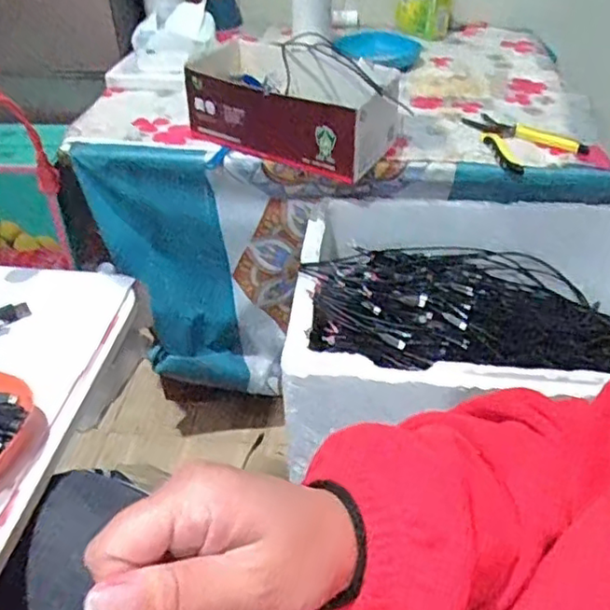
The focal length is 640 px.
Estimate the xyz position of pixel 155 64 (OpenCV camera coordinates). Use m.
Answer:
(-0.224, -0.359, 0.950)

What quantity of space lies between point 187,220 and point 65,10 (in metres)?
0.398

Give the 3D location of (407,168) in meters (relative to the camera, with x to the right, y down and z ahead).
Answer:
(0.126, -0.169, 0.787)

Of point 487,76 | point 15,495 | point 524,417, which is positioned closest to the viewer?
point 524,417

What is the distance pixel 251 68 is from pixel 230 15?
0.374m

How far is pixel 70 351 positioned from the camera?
1.844 ft

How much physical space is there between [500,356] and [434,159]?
0.865 feet

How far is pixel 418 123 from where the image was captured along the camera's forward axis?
835 millimetres

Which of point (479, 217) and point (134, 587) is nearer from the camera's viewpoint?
point (134, 587)

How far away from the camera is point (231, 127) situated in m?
0.790

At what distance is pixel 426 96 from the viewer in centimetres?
93.3

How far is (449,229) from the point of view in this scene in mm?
869

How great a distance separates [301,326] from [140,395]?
1.942 ft

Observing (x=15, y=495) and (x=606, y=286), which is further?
(x=606, y=286)

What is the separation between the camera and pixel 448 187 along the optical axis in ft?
2.686

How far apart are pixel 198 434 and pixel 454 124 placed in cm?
67.1

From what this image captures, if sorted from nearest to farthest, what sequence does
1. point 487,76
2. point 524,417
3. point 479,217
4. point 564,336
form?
1. point 524,417
2. point 564,336
3. point 479,217
4. point 487,76

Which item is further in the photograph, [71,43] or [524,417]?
[71,43]

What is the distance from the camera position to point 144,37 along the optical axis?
943 mm

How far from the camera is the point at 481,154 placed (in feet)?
2.604

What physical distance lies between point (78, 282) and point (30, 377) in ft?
0.407

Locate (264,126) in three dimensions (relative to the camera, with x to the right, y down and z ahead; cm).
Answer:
(-4.9, -21.4, 76.1)

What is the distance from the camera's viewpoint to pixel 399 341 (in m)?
0.679
